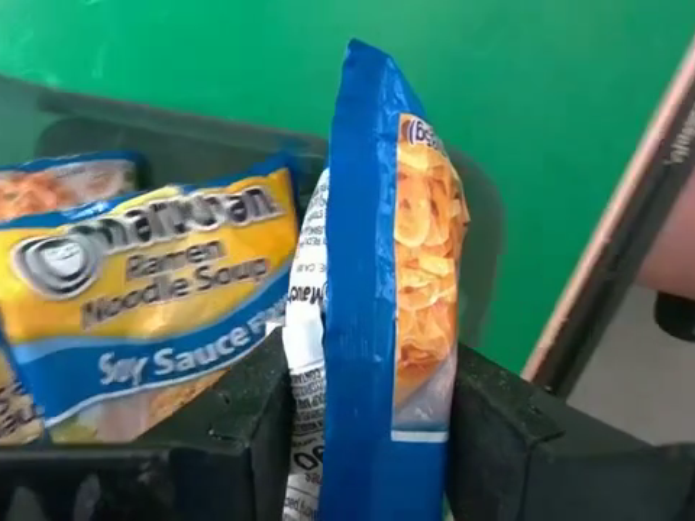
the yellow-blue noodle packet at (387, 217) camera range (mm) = 79
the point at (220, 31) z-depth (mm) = 196
